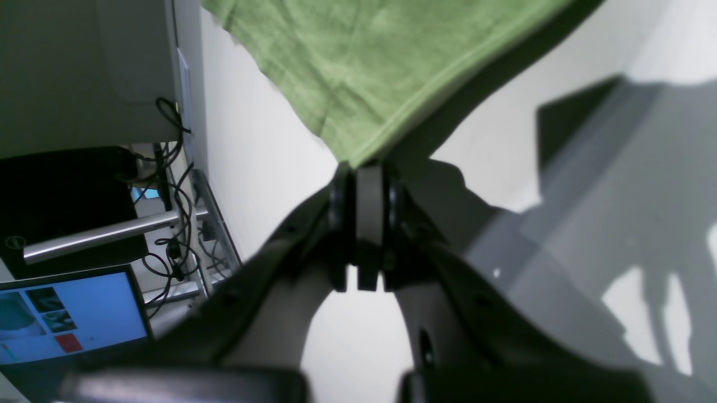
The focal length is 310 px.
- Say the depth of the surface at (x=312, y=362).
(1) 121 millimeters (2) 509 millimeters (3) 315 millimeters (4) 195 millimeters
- 3
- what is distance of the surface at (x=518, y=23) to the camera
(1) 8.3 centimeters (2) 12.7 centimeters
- 1
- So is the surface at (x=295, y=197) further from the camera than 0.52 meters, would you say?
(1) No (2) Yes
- 1
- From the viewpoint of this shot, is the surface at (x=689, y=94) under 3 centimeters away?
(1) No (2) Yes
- 1
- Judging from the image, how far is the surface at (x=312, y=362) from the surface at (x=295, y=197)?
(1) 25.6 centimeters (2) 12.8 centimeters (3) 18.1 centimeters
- 3
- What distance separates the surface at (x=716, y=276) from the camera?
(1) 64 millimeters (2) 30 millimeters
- 1
